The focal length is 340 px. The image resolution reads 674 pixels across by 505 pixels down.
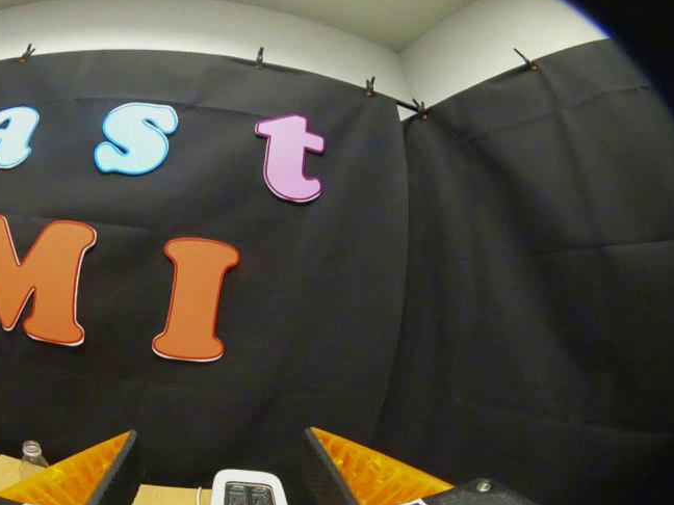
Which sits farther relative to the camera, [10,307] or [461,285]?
[461,285]

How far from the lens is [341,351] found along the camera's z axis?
0.775 meters

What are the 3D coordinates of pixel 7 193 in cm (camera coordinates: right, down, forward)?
(-70.3, -18.8, 46.7)

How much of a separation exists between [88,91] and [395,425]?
1.274m

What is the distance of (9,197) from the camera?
1.533 feet

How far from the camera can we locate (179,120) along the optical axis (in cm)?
70.2

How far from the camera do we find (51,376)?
1.509 feet

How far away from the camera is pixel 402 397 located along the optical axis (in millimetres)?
743

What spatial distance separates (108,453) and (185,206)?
638 mm

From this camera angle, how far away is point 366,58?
1.702 metres

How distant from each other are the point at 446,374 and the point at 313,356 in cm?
31.7

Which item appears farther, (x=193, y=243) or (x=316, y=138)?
(x=316, y=138)

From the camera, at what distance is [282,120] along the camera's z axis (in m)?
0.819

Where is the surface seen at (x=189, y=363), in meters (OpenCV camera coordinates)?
(-0.298, 0.265, 0.613)

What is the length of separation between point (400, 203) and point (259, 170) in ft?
1.326

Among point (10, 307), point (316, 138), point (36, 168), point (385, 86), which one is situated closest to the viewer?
point (10, 307)

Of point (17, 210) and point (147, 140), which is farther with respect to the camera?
point (147, 140)

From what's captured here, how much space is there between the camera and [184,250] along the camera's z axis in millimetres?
628

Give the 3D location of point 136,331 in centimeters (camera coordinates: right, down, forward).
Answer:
(-39.7, 18.2, 56.7)

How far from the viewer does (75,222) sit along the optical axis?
1.732 ft

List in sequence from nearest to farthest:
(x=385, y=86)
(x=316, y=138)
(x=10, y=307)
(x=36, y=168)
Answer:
(x=10, y=307), (x=36, y=168), (x=316, y=138), (x=385, y=86)

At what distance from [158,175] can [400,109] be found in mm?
928

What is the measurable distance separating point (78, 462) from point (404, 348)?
2.658ft
